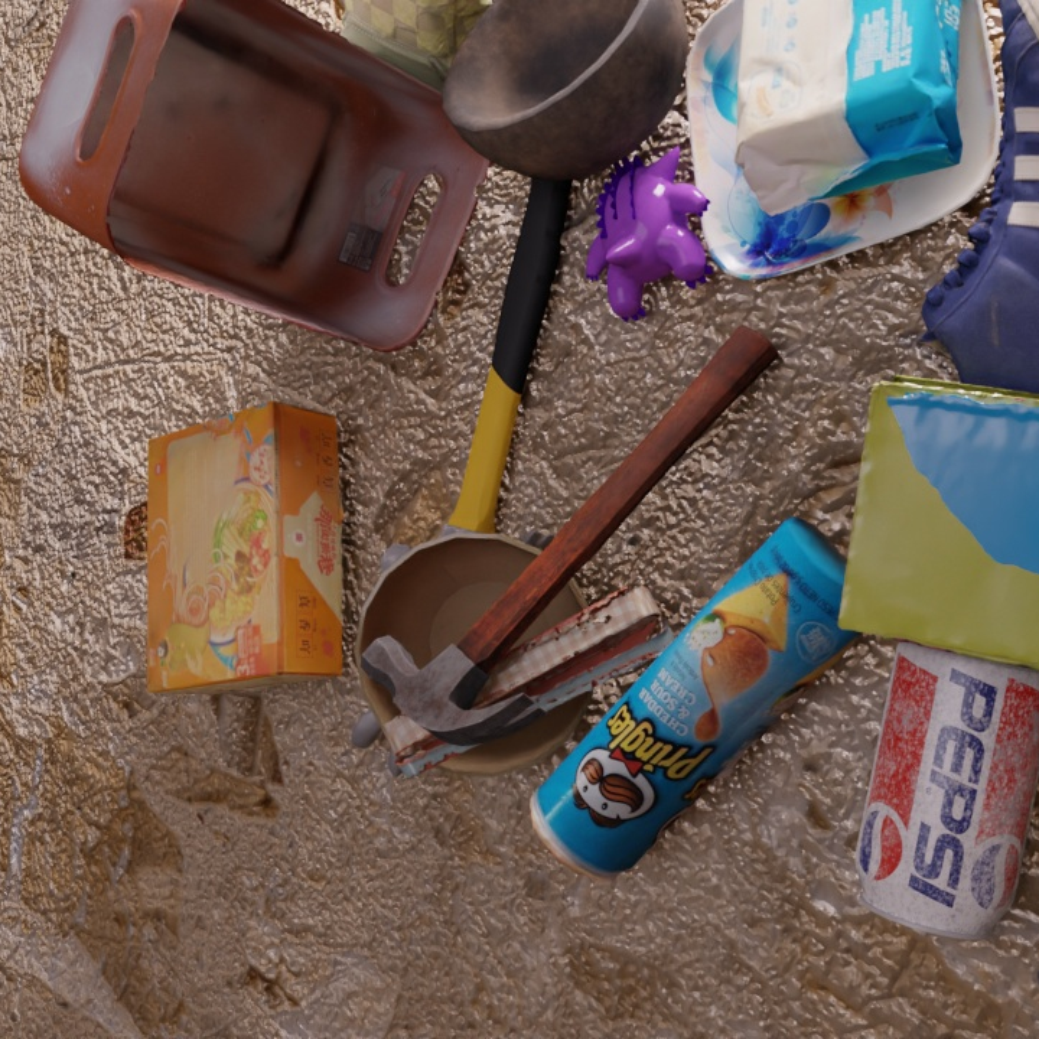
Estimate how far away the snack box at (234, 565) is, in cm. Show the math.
Edge pixels: (245, 410), (245, 688)
Real span across the view ≈ 20.5 cm
Span in the image = 688 - 410 = 278 px
Focal length ≈ 1320 px
Distance = focal length · real span / span in the image = 1320 · 20.5 / 278 = 97.3 cm
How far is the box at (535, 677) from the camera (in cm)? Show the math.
Edge pixels: (388, 761), (661, 608)
Real span across the view ≈ 18.5 cm
Span in the image = √((661 - 388)² + (761 - 608)²) = 313 px
Distance = focal length · real span / span in the image = 1320 · 18.5 / 313 = 78.0 cm
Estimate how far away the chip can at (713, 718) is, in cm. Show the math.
Edge pixels: (842, 557), (557, 854)
Real span across the view ≈ 23.0 cm
Span in the image = √((842 - 557)² + (854 - 557)²) = 412 px
Distance = focal length · real span / span in the image = 1320 · 23.0 / 412 = 73.7 cm
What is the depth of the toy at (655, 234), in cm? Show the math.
Edge pixels: (637, 156), (637, 319)
Real span across the view ≈ 10.1 cm
Span in the image = 319 - 156 = 163 px
Distance = focal length · real span / span in the image = 1320 · 10.1 / 163 = 81.8 cm
